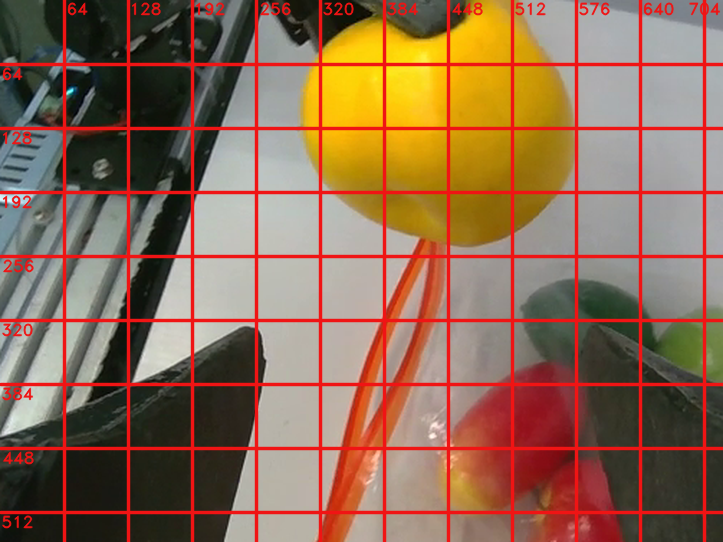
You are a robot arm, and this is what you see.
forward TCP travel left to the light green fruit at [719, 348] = 105 millimetres
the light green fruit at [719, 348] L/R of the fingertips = right
